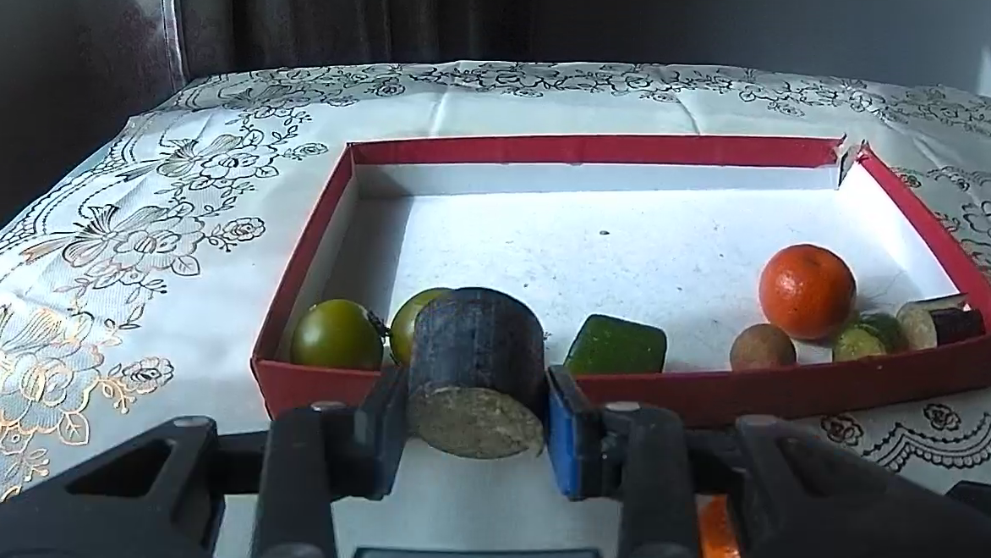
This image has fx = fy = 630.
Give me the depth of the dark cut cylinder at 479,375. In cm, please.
12.9

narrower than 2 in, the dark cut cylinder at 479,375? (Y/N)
Y

